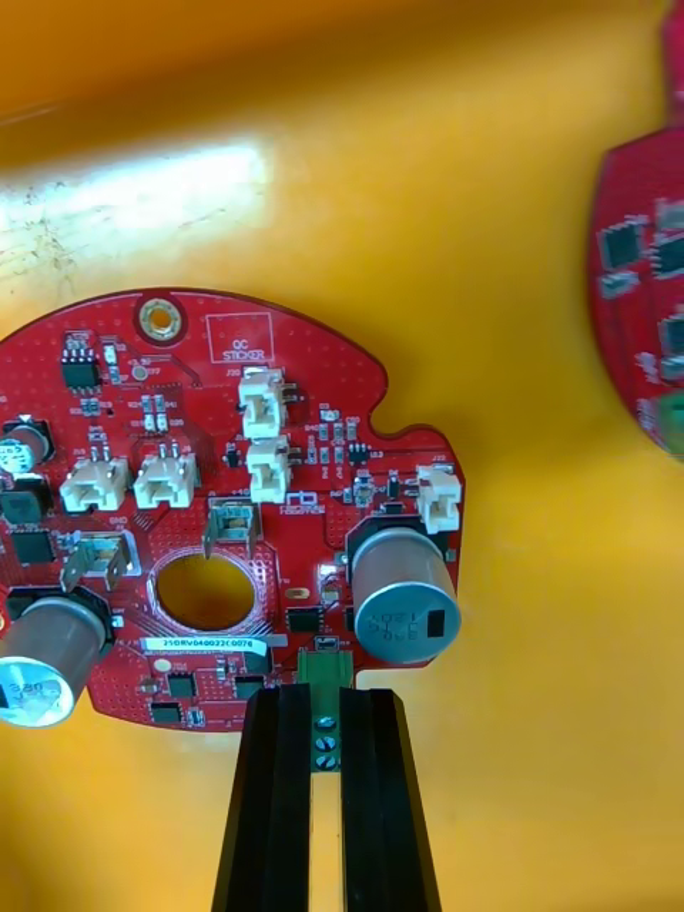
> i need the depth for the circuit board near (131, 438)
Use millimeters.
96
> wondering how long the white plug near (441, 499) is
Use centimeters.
1.1
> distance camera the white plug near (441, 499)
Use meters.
0.097
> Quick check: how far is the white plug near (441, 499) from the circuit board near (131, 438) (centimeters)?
5.4
